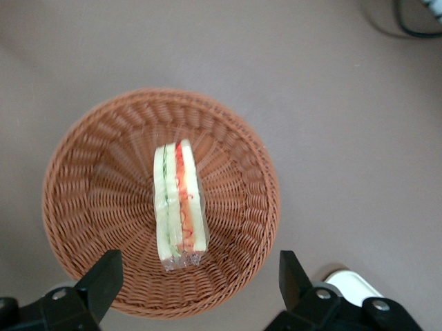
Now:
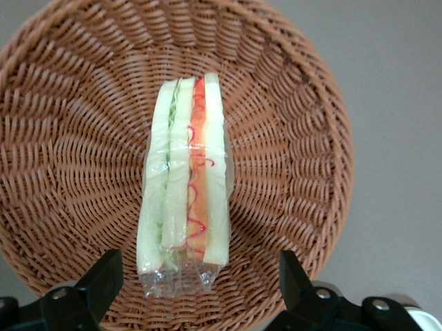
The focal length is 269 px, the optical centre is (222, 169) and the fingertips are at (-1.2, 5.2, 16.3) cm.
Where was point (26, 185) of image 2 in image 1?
[74, 225]
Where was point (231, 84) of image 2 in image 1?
[198, 141]
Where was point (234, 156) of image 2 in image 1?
[206, 188]
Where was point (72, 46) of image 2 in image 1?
[97, 134]
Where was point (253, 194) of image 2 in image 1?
[222, 210]
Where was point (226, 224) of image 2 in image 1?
[203, 229]
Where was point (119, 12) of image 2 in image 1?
[124, 112]
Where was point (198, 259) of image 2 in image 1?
[190, 250]
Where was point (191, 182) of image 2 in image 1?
[181, 209]
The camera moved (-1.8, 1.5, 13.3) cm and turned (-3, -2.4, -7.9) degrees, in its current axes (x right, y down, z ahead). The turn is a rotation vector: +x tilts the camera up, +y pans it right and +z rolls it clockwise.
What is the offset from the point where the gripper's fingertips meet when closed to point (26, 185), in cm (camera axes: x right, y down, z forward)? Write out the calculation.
Same point in image 1: (74, 225)
Lens distortion: small
With the camera's turn undone = (74, 225) rotated by (3, 2.4, 7.9) degrees = (84, 190)
Shift in x = 84 - 26 = 58 px
Pixels from centre = 84 - 222 = -138 px
Depth = (focal length × move right - pixels from centre × move ahead) / shift = (269 × (-1.8) - (-138) × 13.3) / 58 = (-484.2 - (-1835.4)) / 58 = 1351.2 / 58 = 23.3 cm
Right of the camera ≈ -17.2 cm
Down from the camera ≈ 1.5 cm
Offset = (right, down, depth) - fingertips = (-17.2, 1.5, 23.3) - (-1.2, 5.2, 16.3) = (-16.0, -3.7, 7.0) cm
Between the fingers? no
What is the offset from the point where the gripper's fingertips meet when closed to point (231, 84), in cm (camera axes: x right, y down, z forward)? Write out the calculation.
Same point in image 1: (198, 141)
Lens distortion: small
With the camera's turn undone = (198, 141) rotated by (3, 2.4, 7.9) degrees = (214, 125)
Shift in y = 125 - 84 = 41 px
Pixels from centre = 125 - 169 = -44 px
Depth = (focal length × move down - pixels from centre × move ahead) / shift = (269 × 1.5 - (-44) × 13.3) / 41 = (403.5 - (-585.2)) / 41 = 988.7 / 41 = 24.1 cm
Right of the camera = (x - centre x) × depth / focal length = (231 - 222) × 24.1 / 269 = 0.8 cm
Down from the camera = (y - centre y) × depth / focal length = (84 - 169) × 24.1 / 269 = -7.6 cm
Offset = (right, down, depth) - fingertips = (0.8, -7.6, 24.1) - (-1.2, 5.2, 16.3) = (2.0, -12.8, 7.8) cm
Between the fingers? no
